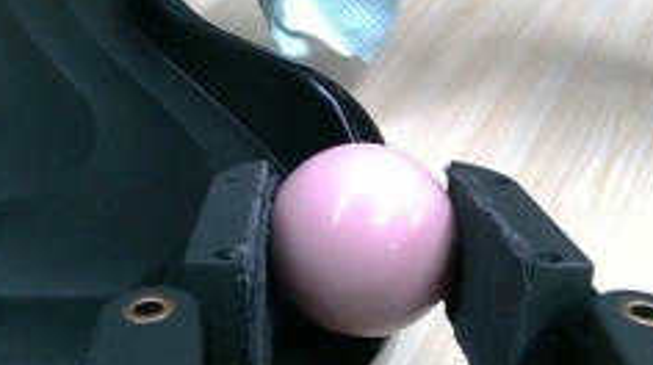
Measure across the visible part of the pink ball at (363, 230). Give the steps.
Actual span ≈ 2.8 cm
Endpoints: (363, 145), (363, 335)
Apparent span = 335 − 145 = 190 px
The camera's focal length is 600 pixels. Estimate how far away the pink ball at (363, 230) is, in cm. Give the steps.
Depth = focal length × actual span ÷ apparent span = 600 × 2.8 ÷ 190 = 8.8 cm
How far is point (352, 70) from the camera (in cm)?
34.8
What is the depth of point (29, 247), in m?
0.123
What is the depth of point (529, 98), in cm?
33.8
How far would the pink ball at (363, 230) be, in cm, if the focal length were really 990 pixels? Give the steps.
Depth = focal length × actual span ÷ apparent span = 990 × 2.8 ÷ 190 = 14.6 cm
